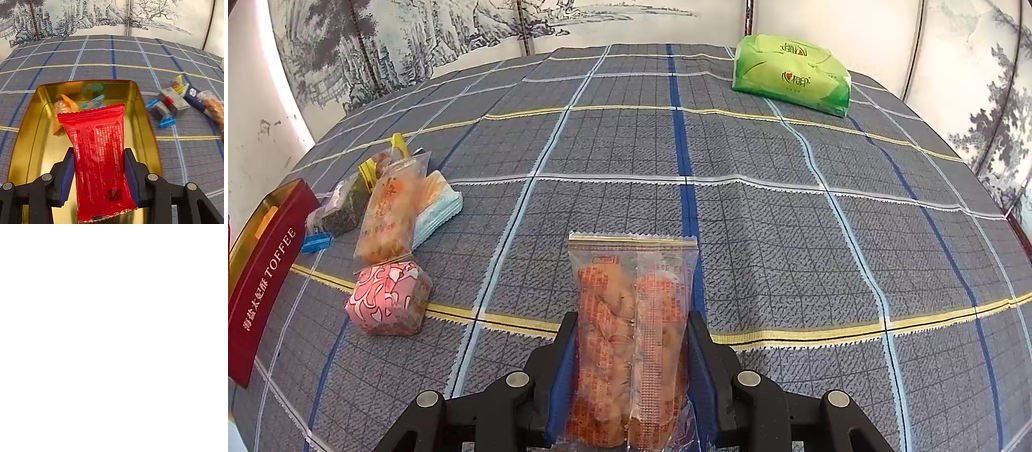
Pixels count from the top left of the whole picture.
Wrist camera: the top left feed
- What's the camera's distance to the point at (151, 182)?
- That's 7.2 centimetres.
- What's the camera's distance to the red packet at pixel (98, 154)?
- That's 10.9 centimetres.
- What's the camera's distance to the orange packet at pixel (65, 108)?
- That's 20.2 centimetres.
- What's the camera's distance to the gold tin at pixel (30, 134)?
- That's 18.1 centimetres.
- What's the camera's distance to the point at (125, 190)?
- That's 10.6 centimetres.
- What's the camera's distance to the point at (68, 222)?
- That's 12.4 centimetres.
